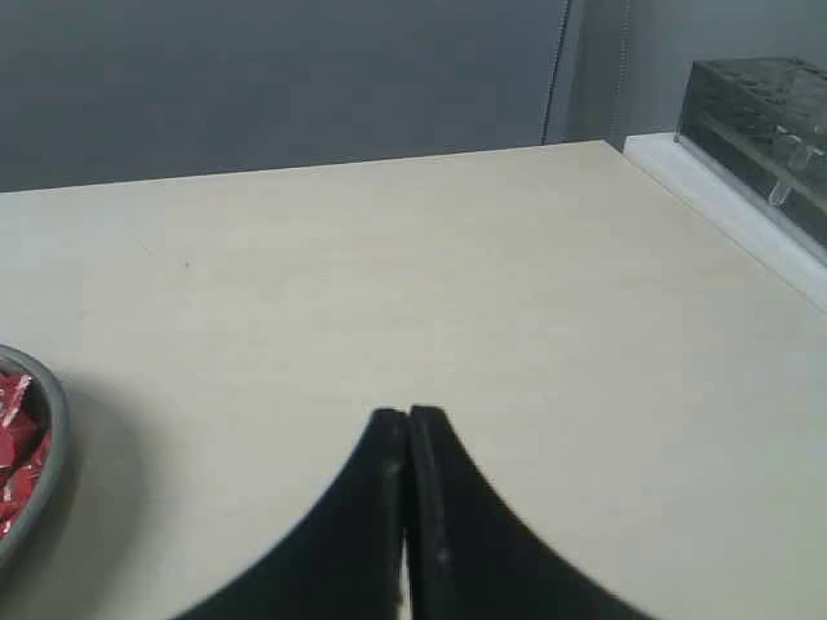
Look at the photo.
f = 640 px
Operator: fingers to the bowl near (x=52, y=419) how far
Robot: The gap is 0.273 metres.
